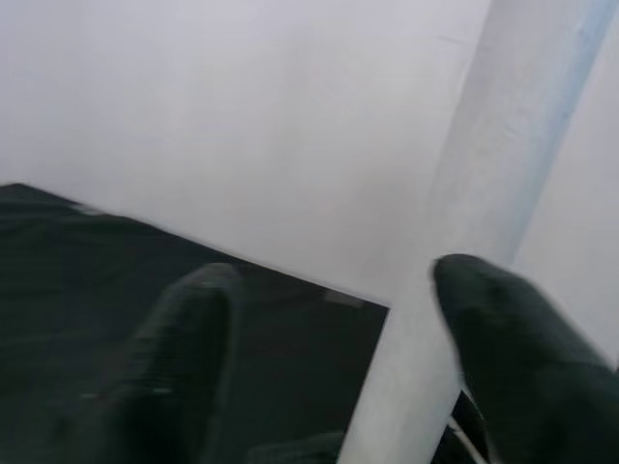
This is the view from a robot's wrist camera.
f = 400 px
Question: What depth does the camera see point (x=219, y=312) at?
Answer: 0.082 m

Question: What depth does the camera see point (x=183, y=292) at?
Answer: 0.079 m

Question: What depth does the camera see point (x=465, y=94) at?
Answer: 0.134 m

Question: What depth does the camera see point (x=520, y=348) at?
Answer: 0.067 m

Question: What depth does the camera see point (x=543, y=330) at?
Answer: 0.067 m

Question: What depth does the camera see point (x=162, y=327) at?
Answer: 0.069 m

